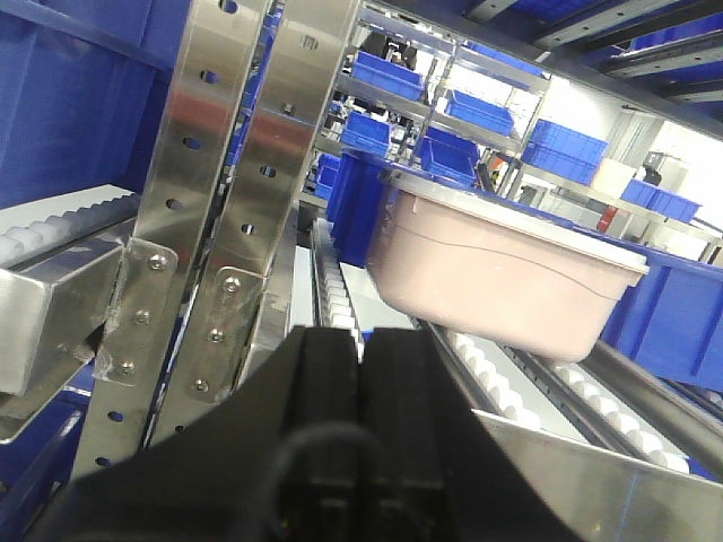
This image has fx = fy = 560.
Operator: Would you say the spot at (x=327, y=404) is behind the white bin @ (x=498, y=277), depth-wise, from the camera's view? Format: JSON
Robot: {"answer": false}
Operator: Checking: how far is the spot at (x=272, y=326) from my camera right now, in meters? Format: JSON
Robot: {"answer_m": 0.395}
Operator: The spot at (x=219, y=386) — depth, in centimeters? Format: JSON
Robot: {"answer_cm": 47.1}
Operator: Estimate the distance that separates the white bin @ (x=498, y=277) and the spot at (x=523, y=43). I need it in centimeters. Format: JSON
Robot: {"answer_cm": 56.0}
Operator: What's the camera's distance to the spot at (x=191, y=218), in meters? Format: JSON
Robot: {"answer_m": 0.423}
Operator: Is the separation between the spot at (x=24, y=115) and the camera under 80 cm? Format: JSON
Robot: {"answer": true}
